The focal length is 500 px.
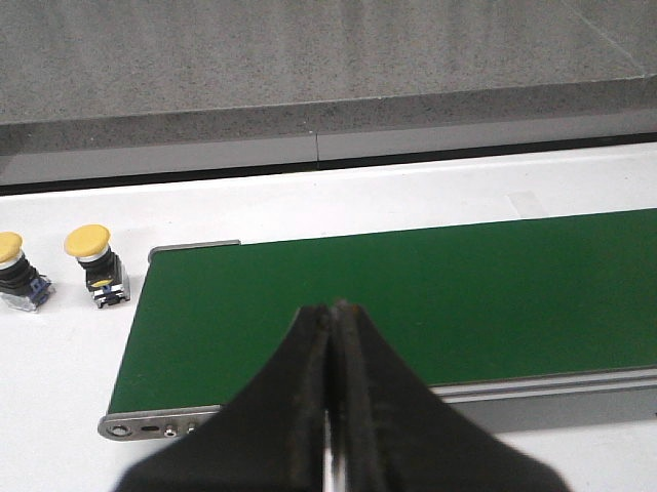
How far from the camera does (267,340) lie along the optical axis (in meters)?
0.361

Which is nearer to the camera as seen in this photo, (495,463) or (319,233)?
(495,463)

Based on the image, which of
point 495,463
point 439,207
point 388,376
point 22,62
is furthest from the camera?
point 22,62

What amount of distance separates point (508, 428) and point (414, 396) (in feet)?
1.134

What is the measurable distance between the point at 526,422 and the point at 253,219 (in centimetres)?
33.5

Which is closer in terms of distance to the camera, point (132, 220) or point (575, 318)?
point (575, 318)

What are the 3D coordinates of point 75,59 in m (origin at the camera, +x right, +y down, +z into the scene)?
(-0.339, -0.218, 0.678)

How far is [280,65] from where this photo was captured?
0.637m

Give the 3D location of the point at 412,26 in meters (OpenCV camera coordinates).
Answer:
(0.116, -0.278, 0.712)

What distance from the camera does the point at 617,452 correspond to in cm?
35.6

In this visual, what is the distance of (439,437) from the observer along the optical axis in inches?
2.55

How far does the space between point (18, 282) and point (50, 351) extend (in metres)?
0.070

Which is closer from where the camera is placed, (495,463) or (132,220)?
(495,463)

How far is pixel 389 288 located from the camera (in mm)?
389

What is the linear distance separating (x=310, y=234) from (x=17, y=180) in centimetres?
37.4

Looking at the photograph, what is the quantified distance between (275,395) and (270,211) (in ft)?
1.652

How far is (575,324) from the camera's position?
35.4 centimetres

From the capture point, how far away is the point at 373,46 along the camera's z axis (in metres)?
0.667

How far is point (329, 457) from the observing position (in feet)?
0.331

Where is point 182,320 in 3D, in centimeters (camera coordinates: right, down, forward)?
(-11.0, 7.3, 37.8)

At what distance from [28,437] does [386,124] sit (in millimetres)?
456

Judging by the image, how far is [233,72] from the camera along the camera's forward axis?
2.062 feet

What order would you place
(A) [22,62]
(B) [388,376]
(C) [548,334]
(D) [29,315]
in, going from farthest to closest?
1. (A) [22,62]
2. (D) [29,315]
3. (C) [548,334]
4. (B) [388,376]
